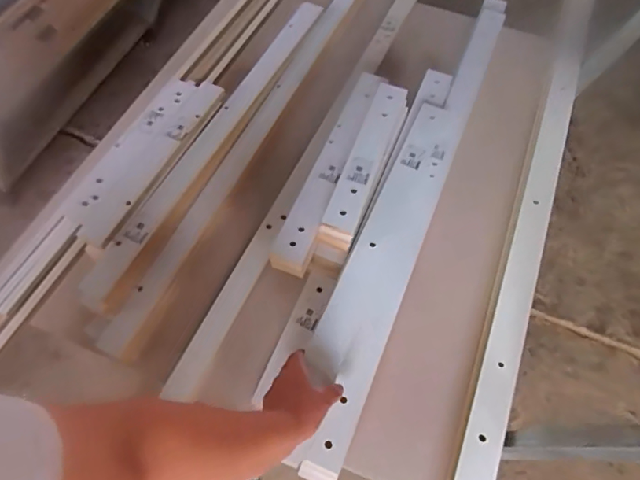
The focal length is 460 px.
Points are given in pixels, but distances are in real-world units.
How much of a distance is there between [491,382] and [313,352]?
29.5 cm

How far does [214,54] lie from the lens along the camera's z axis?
1.158 meters

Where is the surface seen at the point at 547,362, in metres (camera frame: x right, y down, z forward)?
(0.680, 0.365, 1.388)

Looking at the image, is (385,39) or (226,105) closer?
(226,105)

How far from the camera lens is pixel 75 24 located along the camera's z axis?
1.493m

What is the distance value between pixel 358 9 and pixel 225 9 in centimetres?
35.4

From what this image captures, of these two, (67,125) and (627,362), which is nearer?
(627,362)

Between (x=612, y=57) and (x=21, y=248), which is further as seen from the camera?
(x=612, y=57)

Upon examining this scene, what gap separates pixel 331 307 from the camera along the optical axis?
783 mm

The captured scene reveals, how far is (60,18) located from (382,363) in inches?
55.18

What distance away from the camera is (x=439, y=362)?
794 millimetres

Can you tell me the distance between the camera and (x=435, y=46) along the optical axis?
46.90 inches

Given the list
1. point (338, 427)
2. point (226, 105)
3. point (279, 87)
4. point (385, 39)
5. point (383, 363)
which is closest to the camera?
point (338, 427)

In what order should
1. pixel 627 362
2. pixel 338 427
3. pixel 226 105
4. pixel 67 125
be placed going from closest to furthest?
pixel 338 427, pixel 226 105, pixel 627 362, pixel 67 125

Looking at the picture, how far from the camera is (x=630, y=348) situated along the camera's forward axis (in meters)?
1.442

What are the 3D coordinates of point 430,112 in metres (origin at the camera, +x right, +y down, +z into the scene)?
(0.232, -0.268, 0.976)

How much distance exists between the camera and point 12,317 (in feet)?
2.700

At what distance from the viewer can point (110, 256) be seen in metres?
0.784

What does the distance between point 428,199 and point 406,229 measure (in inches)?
3.49

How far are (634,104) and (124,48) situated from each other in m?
2.013

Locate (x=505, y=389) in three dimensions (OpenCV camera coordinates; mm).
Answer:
(298, 240, 744)

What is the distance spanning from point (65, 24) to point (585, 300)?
1864 millimetres

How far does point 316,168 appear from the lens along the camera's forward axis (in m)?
0.858
